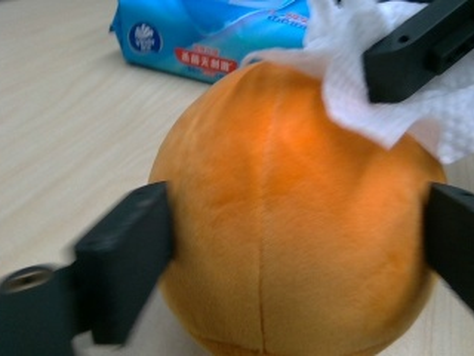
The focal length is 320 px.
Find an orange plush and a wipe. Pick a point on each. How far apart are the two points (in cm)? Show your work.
Orange plush: pixel (296, 278), depth ≈ 8.1 cm
Wipe: pixel (454, 114), depth ≈ 10.3 cm
Offset across the image ≈ 6.9 cm
Depth offset = 10.3 - 8.1 = 2.2 cm
Straight-line distance = √(offset across the image² + depth offset²) = √(6.9² + 2.2²) = 7.2 cm
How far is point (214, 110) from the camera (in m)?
0.088
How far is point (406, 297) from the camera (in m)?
0.082
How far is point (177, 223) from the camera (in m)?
0.086
